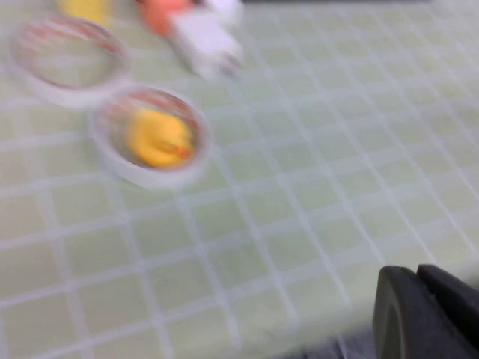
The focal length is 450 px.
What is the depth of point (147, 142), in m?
0.357
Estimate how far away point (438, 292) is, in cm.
9.5
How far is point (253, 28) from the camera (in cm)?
49.5
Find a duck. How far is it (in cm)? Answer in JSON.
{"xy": [157, 139], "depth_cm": 34.9}
